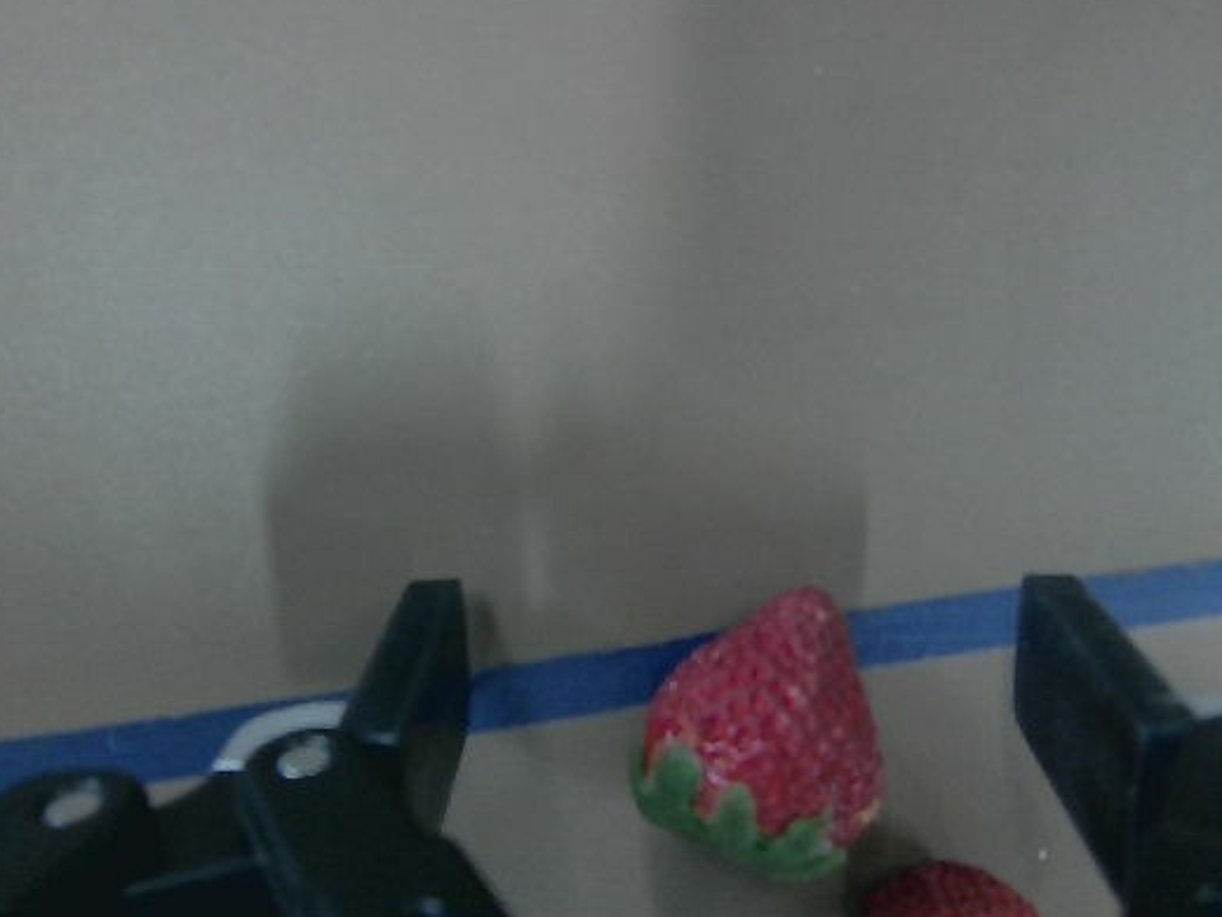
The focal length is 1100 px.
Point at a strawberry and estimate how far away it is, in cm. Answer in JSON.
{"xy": [755, 762], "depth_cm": 13.3}
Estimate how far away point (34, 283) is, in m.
0.132
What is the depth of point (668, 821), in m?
0.140
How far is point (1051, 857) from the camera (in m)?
0.178
